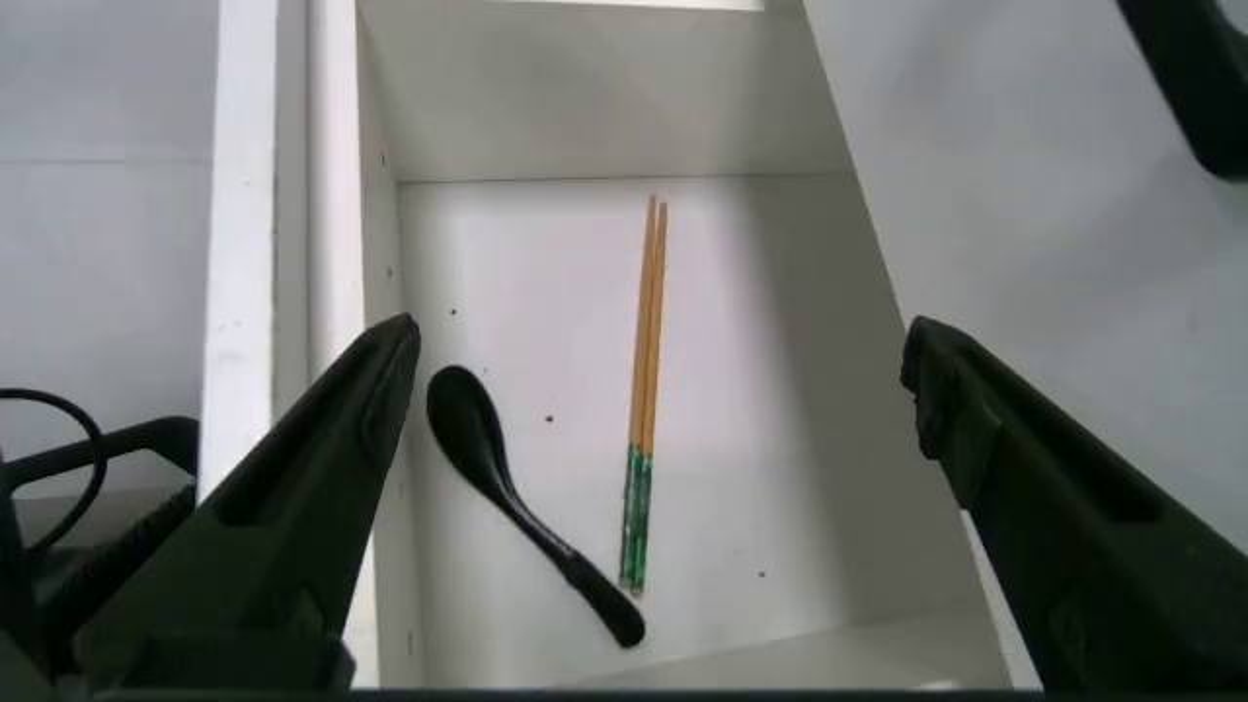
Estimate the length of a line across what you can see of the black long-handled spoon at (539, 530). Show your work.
Physical size ≈ 16.7 cm
Edges: (434, 377), (614, 639)
Size in pixels = √((614 − 434)² + (639 − 377)²) = 318 px
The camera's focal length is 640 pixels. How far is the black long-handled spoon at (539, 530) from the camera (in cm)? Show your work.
Distance from the camera = focal length × physical size ÷ size in pixels = 640 × 16.7 ÷ 318 = 33.6 cm
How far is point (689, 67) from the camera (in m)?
0.32
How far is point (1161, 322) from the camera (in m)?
0.13
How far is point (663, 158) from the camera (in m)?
0.39
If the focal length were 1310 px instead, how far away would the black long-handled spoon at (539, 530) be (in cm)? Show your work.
Distance from the camera = focal length × physical size ÷ size in pixels = 1310 × 16.7 ÷ 318 = 68.8 cm
